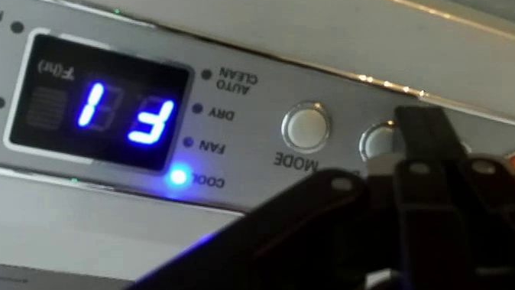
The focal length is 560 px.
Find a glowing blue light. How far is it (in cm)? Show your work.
Position in the image: (95, 93)
Opposite edges: (81, 126), (100, 83)
Size in the image = sqrt((100 - 81)^2 + (126 - 83)^2) = 47 px
Physical size ≈ 1.3 cm
Depth = focal length * physical size / size in the image = 560 * 1.3 / 47 = 15.5 cm
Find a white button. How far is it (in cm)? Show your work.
Position in the image: (306, 124)
Opposite edges: (306, 103), (306, 151)
Size in the image = 151 - 103 = 48 px
Physical size ≈ 1.5 cm
Depth = focal length * physical size / size in the image = 560 * 1.5 / 48 = 17.5 cm
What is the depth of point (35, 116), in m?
0.148
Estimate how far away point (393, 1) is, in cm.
16.8
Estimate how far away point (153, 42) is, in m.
0.153
